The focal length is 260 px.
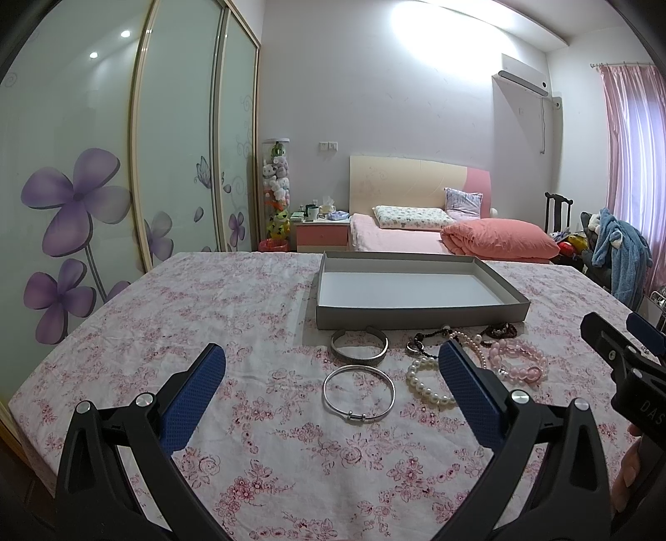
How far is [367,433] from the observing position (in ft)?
0.609

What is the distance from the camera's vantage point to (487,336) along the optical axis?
301 mm

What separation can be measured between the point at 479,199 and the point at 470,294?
90.97 inches

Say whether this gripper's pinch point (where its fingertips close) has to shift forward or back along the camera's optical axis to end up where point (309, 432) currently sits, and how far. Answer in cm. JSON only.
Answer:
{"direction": "forward", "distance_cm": 5.5}

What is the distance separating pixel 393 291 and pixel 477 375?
353 mm

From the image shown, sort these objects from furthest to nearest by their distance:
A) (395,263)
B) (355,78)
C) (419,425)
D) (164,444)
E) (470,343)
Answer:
(355,78) → (395,263) → (470,343) → (419,425) → (164,444)

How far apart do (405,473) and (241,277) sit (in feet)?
1.378

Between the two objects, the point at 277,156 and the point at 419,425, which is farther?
the point at 277,156

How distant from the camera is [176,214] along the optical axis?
1.111 metres

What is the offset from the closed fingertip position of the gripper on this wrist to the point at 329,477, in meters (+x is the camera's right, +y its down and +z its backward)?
(-0.002, 0.120, -0.015)

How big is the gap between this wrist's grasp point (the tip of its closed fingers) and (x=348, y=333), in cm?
19.7

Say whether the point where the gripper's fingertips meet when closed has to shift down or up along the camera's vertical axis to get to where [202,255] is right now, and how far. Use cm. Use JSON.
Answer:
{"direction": "up", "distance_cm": 7.1}

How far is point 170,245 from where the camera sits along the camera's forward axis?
3.518 ft

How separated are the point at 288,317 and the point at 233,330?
7.9 centimetres

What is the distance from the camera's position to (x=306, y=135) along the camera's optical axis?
2.164 metres

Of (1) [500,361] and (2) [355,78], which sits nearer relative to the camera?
(1) [500,361]

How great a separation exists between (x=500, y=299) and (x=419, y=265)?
0.180 m

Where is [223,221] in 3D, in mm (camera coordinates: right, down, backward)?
(-734, -332, -1604)

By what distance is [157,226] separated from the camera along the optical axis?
95.4 cm

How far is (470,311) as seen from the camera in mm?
310

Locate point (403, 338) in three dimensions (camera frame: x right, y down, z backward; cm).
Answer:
(9.0, 8.5, -30.8)

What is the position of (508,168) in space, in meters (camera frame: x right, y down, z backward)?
(1.966, -1.139, -2.204)

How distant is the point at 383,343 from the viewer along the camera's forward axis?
301mm

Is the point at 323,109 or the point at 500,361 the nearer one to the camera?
the point at 500,361

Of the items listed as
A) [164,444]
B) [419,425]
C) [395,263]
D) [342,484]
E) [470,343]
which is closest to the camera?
[164,444]

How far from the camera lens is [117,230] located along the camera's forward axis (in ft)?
2.137

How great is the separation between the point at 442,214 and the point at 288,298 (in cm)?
206.4
